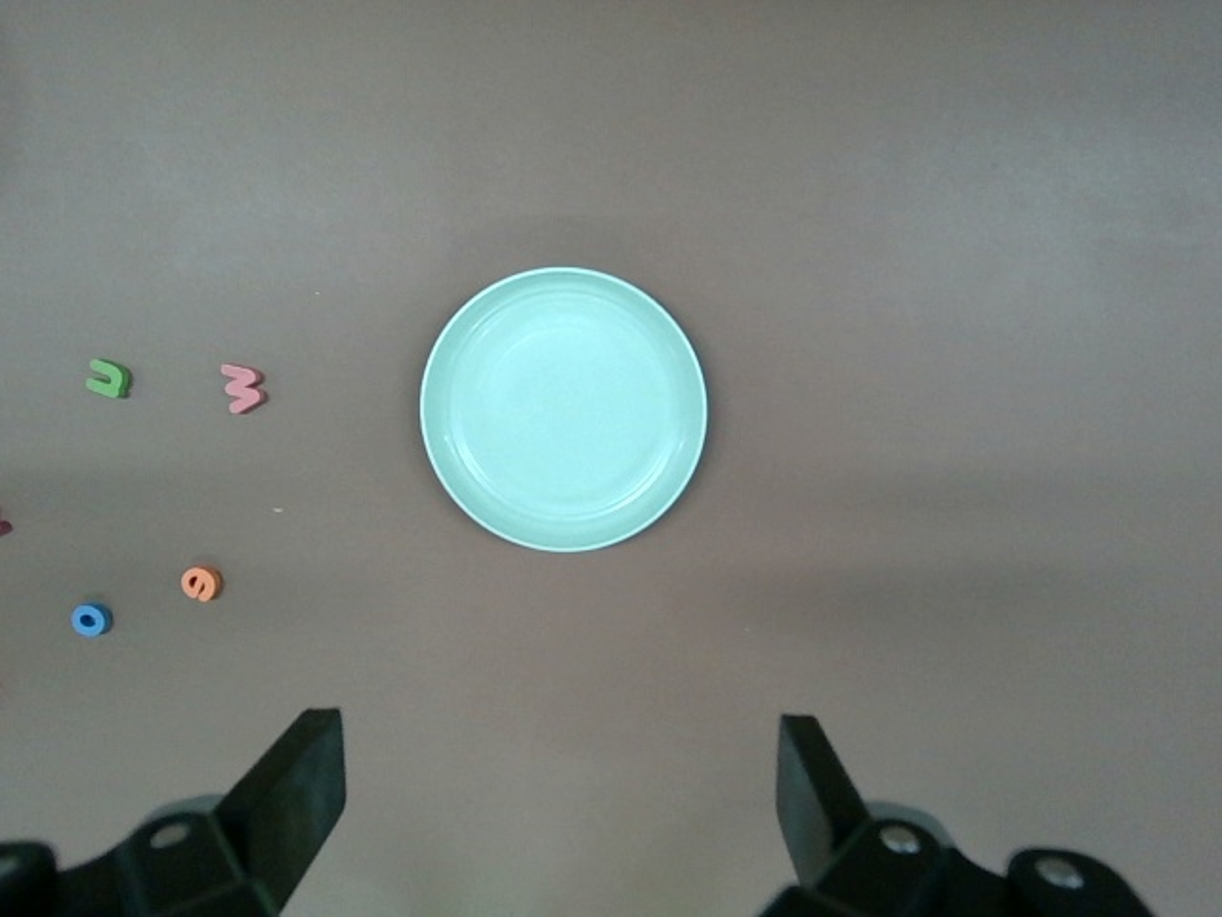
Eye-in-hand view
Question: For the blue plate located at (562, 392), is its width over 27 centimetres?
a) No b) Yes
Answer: a

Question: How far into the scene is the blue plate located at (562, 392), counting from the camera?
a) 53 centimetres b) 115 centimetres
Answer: a

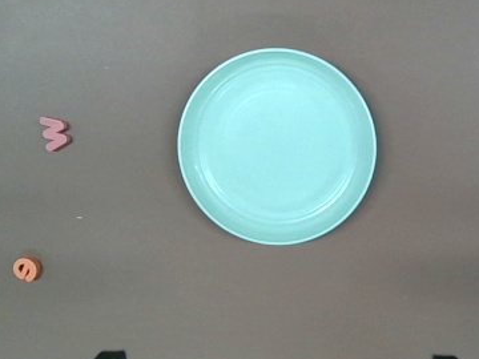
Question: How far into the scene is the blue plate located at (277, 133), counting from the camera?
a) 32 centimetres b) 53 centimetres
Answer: b

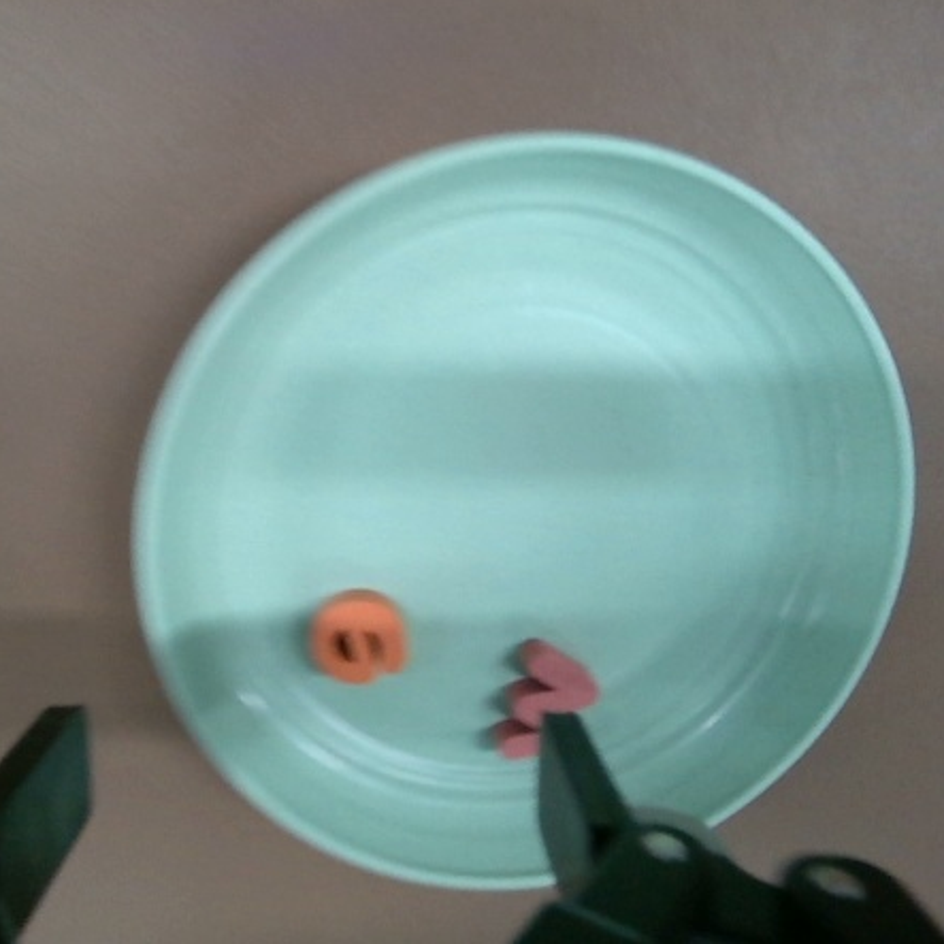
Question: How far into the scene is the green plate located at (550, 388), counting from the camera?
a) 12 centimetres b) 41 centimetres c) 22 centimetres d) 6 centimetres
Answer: c

